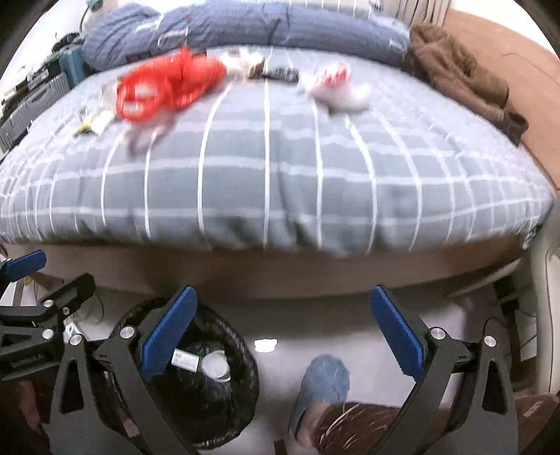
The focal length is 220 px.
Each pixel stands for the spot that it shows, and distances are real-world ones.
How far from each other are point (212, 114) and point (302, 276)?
0.22 m

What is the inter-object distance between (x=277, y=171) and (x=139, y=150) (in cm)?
11.9

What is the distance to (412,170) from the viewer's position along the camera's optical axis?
0.568ft

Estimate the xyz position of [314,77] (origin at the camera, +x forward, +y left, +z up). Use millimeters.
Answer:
(195, -32, 166)

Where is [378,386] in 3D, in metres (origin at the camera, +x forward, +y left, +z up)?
(0.442, -0.260, -0.443)

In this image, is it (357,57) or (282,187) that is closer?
(282,187)

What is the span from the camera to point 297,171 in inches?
6.22

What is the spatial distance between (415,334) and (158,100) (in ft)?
0.70

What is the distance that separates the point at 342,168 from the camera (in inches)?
6.49

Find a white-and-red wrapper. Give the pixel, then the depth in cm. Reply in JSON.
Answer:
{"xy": [335, 83], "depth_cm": 18.4}

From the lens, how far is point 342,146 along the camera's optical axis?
0.574 ft

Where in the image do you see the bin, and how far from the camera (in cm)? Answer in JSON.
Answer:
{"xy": [242, 354], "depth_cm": 28.7}

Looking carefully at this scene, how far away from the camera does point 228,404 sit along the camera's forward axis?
330mm

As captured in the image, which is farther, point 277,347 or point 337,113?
point 277,347

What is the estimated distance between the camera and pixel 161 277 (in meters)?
0.26

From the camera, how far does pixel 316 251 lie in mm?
181

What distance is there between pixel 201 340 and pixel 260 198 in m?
0.40

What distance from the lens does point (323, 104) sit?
0.675 feet

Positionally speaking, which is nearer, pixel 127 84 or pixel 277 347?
pixel 127 84
